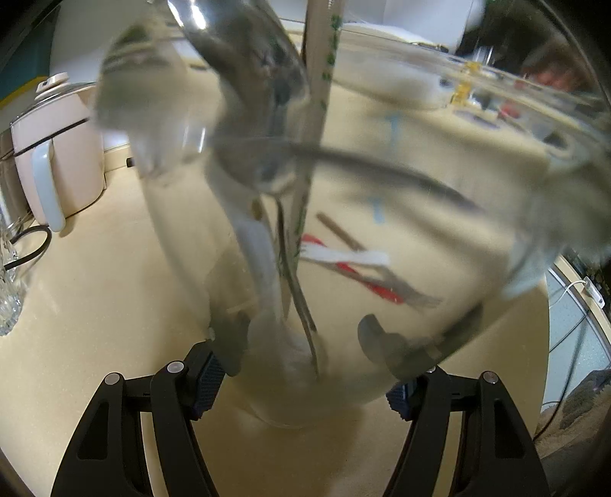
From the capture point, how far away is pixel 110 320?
0.464ft

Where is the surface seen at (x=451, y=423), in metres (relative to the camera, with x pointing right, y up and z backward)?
(0.115, -0.125, -0.116)

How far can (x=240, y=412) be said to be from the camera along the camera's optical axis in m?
0.118

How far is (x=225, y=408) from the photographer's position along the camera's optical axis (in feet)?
0.389

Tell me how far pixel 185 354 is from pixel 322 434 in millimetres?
106

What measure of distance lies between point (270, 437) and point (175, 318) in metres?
0.111

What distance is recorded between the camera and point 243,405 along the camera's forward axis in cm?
12.3

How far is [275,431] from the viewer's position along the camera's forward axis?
0.368 ft

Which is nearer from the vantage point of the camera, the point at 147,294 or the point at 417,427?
the point at 417,427

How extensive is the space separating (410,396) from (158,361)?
15.5 centimetres

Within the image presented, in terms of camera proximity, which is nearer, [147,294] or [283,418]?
[283,418]

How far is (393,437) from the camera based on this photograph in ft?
0.368

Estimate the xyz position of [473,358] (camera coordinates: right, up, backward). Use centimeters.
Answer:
(16.1, -9.3, -15.9)

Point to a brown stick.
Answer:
(339, 231)

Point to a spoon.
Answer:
(259,126)

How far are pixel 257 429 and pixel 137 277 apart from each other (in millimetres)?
164

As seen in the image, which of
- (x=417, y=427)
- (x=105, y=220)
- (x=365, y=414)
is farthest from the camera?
(x=105, y=220)

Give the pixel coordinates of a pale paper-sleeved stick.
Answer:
(319, 95)

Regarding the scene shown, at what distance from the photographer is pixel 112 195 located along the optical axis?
276mm

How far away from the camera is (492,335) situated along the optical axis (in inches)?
6.99

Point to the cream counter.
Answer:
(95, 306)
